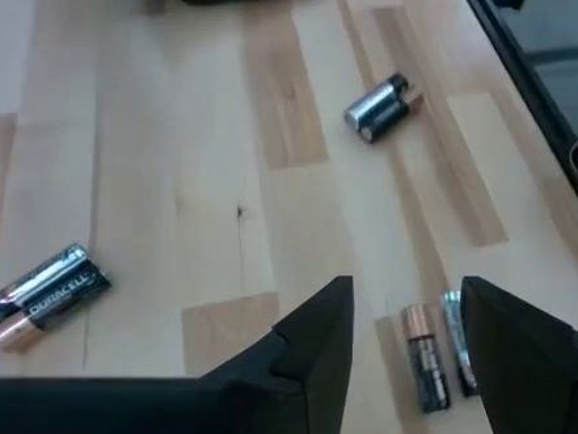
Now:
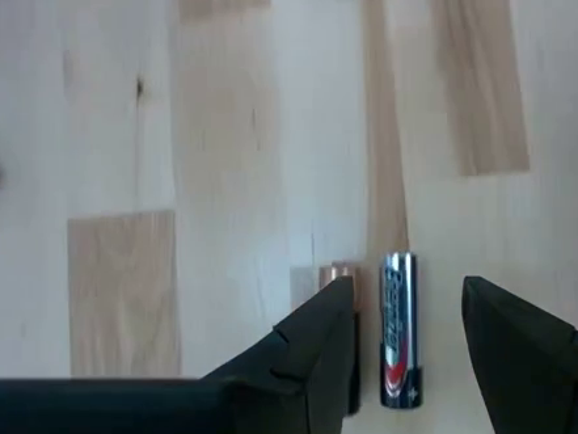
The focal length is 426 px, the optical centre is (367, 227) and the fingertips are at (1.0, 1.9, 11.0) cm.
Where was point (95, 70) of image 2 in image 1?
[202, 202]
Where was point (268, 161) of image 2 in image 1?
[344, 251]
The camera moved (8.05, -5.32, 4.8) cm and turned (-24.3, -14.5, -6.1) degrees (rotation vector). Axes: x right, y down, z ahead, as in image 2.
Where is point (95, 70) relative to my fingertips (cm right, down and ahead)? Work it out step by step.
Match in image 1: (202, 202)
Lens distortion: small
Corrected for the turn = (202, 202) rotated by (24.3, 14.5, 6.1) degrees = (319, -2)
Disparity in x = 319 - 95 = 224 px
Pixels from centre = 319 - 367 = -48 px
Depth = (focal length * move right - pixels from centre * move ahead) / disparity = (426 * 8.05 - (-48) * 4.8) / 224 = (3429.3 - (-230.4)) / 224 = 3659.7 / 224 = 16.3 cm
Right of the camera = (x - centre x) * depth / focal length = (95 - 367) * 16.3 / 426 = -10.4 cm
Down from the camera = (y - centre y) * depth / focal length = (70 - 227) * 16.3 / 426 = -6.0 cm
Offset = (right, down, depth) - fingertips = (-10.4, -6.0, 16.3) - (1.0, 1.9, 11.0) = (-11.4, -7.9, 5.3) cm
Is that point where the fingertips would close? no
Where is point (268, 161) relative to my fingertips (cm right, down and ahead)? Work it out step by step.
Match in image 1: (344, 251)
Lens distortion: small
Corrected for the turn = (344, 251) rotated by (24.3, 14.5, 6.1) degrees = (465, 64)
Disparity in x = 465 - 268 = 197 px
Pixels from centre = 465 - 367 = 98 px
Depth = (focal length * move right - pixels from centre * move ahead) / disparity = (426 * 8.05 - 98 * 4.8) / 197 = (3429.3 - 470.4) / 197 = 2958.9 / 197 = 15.0 cm
Right of the camera = (x - centre x) * depth / focal length = (268 - 367) * 15.0 / 426 = -3.5 cm
Down from the camera = (y - centre y) * depth / focal length = (161 - 227) * 15.0 / 426 = -2.3 cm
Offset = (right, down, depth) - fingertips = (-3.5, -2.3, 15.0) - (1.0, 1.9, 11.0) = (-4.5, -4.2, 4.0) cm
Is that point where the fingertips would close? no
